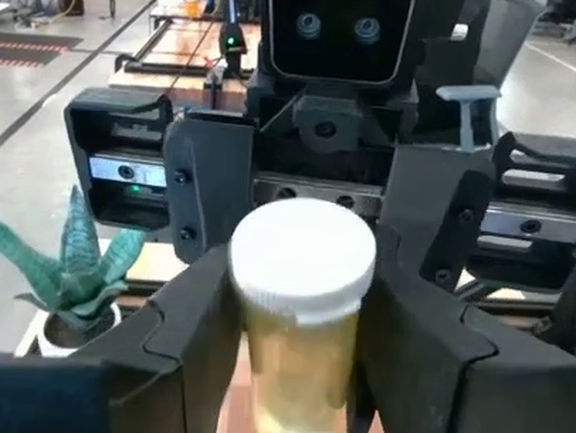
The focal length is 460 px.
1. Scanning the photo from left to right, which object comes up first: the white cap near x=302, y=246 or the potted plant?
the potted plant
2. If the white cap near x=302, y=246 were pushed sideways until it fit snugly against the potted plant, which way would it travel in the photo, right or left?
left
